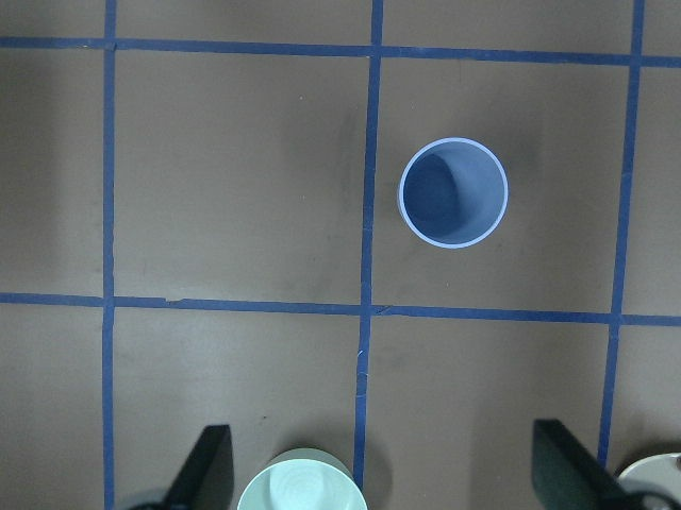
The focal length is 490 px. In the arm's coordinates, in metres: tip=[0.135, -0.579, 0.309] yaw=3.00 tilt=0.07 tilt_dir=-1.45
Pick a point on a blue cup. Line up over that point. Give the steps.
Blue cup: pixel (452, 193)
Spot straight below the gripper: (362, 306)
Offset right in the image ≈ 0.085 m
Offset up in the image ≈ 0.105 m
Image right, in the arm's axes = (cos(yaw), sin(yaw)) = (cos(3.00), sin(3.00)) = (-0.990, 0.141)
Image up, in the arm's axes = (-sin(yaw), cos(yaw)) = (-0.141, -0.990)
Move = offset right × image right + offset up × image up = 0.085 × (-0.990, 0.141) + 0.105 × (-0.141, -0.990) = (-0.099, -0.092) m
Target = tip + move = (0.135, -0.579) + (-0.099, -0.092) = (0.036, -0.671) m
Length of the move = √((-0.099)² + (-0.092)²) = 0.135 m
Already lined up (within 0.02 m)? 0.135 ≥ 0.02, so no
